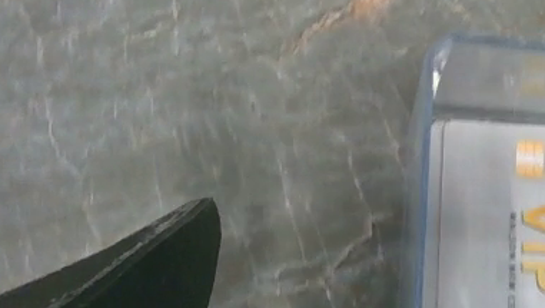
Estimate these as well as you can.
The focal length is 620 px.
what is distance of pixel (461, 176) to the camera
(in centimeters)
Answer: 18.5 cm
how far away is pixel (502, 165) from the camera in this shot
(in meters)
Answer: 0.183 m
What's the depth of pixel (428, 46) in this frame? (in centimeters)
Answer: 19.4 cm
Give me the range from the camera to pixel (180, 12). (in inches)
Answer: 8.2 in
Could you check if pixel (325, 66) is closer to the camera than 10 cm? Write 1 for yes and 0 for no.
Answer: 0
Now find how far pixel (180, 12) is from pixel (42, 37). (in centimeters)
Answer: 4.3 cm
